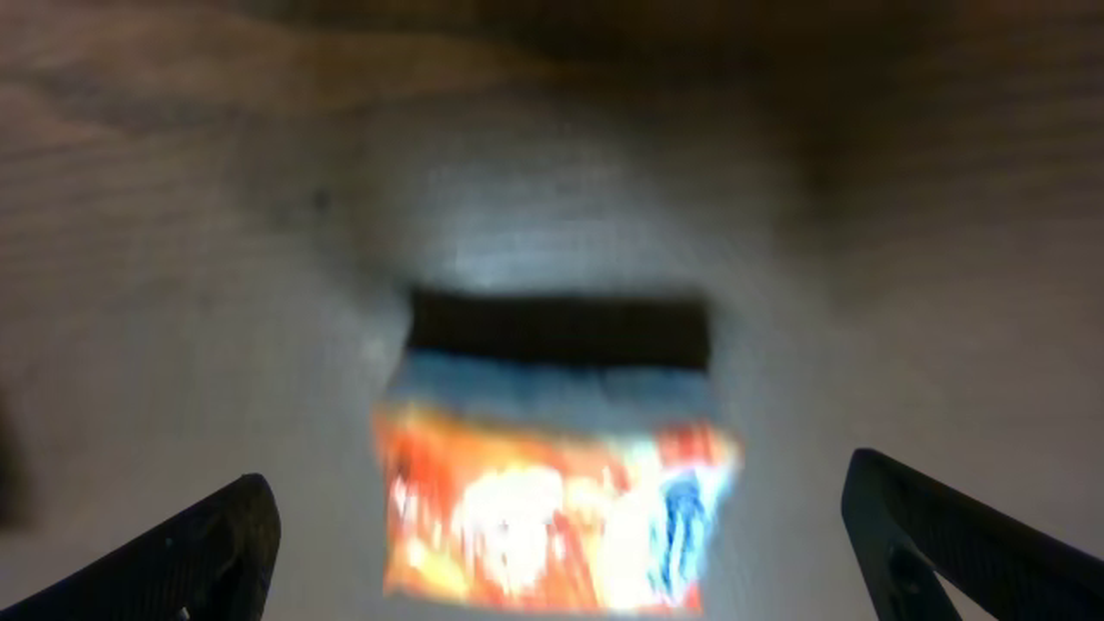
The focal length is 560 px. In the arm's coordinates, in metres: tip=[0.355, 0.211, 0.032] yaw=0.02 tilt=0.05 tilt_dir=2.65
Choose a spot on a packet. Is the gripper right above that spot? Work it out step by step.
Packet: at (552, 508)
Spot straight below the gripper: (549, 460)
Offset right in the picture ≈ 0.001 m
Offset up in the picture ≈ -0.009 m
Picture right, in the arm's axes = (cos(yaw), sin(yaw)) = (cos(0.02), sin(0.02)) = (1.000, 0.020)
Picture up, in the arm's axes = (-sin(yaw), cos(yaw)) = (-0.020, 1.000)
Move = offset right × picture right + offset up × picture up = 0.001 × (1.000, 0.020) + (-0.009) × (-0.020, 1.000) = (0.001, -0.009) m
New position = tip + move = (0.355, 0.211) + (0.001, -0.009) = (0.356, 0.202) m
Distance to move = √(0.001² + (-0.009)²) = 0.009 m
Lined up (within 0.02 m)? 0.009 < 0.02, so yes
